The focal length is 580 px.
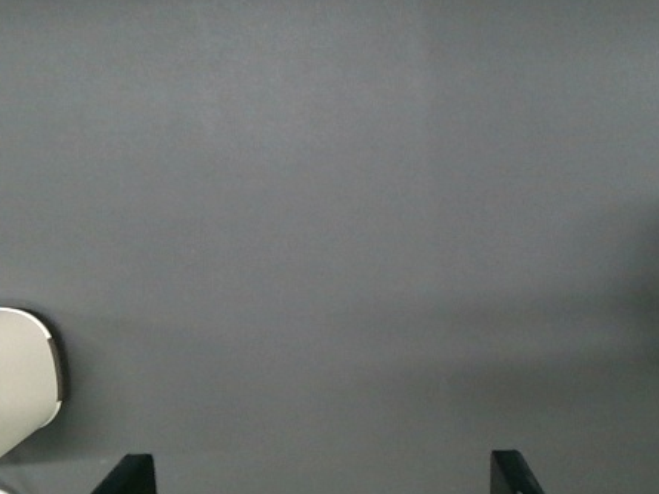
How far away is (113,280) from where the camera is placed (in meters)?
0.603

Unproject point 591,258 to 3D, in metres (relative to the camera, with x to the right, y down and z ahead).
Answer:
(0.261, 0.011, 0.557)

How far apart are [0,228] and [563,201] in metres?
0.569

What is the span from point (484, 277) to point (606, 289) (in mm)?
123

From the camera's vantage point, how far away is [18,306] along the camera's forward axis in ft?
2.023

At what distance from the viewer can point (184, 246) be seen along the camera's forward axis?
59.2 centimetres

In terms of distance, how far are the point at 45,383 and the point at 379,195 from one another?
0.384 m

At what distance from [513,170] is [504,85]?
8.1 cm

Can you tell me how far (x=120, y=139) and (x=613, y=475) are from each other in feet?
2.028

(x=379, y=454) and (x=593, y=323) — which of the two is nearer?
(x=593, y=323)

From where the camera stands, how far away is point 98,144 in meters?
0.584

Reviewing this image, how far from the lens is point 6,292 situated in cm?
61.5

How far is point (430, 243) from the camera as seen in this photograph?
569 mm

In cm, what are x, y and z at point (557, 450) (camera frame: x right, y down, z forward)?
(24.2, 21.6, 58.6)

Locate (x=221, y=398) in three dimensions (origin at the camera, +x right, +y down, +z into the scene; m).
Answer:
(-0.115, 0.162, 0.611)

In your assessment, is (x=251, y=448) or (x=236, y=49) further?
(x=251, y=448)

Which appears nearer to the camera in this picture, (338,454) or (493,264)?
(493,264)

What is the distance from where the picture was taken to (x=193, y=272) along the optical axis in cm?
59.5

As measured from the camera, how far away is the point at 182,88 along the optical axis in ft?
1.868

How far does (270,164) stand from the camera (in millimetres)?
572

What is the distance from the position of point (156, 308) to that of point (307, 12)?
33.0cm
